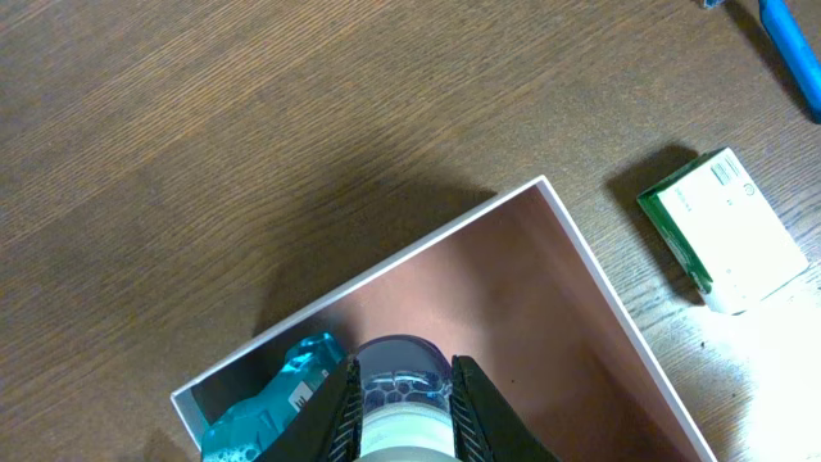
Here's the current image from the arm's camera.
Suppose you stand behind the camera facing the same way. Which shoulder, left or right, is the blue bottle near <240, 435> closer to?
left
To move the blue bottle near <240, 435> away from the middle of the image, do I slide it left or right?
left
